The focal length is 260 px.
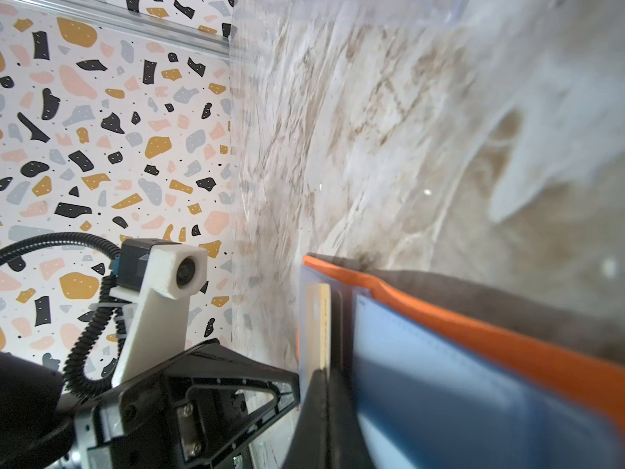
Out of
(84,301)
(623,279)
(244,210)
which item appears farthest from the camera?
(84,301)

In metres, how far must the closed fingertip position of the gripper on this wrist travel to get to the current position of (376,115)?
0.093

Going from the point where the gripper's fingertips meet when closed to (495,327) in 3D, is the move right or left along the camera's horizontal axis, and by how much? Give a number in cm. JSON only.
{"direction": "right", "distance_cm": 3.4}

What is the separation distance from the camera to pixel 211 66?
680mm

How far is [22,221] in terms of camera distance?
55.7 centimetres

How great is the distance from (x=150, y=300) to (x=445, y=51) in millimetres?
194

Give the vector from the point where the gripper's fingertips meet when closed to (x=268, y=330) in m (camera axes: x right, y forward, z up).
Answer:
(-0.047, 0.165, -0.037)

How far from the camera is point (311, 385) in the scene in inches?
3.28

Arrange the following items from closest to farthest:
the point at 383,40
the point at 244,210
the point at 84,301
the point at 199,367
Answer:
the point at 383,40
the point at 199,367
the point at 244,210
the point at 84,301

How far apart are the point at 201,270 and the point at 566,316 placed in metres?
0.196

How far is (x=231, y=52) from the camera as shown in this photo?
1.936 feet

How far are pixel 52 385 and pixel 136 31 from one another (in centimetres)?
72.8

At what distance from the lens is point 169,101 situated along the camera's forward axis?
649 mm

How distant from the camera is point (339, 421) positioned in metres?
0.068

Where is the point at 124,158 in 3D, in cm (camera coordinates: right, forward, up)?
(-41.8, 61.7, 16.0)

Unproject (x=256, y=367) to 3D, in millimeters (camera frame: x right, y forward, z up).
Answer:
(-34, 166, -77)

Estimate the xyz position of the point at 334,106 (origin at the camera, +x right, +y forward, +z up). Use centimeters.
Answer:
(1.1, 12.6, 5.8)

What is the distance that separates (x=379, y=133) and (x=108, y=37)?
796 mm

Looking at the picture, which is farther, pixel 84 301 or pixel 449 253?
pixel 84 301

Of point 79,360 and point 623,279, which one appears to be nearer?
point 623,279

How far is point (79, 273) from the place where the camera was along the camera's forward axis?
583 millimetres

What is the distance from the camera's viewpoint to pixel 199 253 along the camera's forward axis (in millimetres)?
191

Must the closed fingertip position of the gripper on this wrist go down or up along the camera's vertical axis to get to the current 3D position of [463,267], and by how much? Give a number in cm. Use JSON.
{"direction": "up", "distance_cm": 4.2}

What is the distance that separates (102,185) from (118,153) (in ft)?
0.240

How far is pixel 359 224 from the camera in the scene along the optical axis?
0.107m

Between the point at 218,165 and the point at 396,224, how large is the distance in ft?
2.193

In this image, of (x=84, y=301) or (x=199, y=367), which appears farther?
(x=84, y=301)
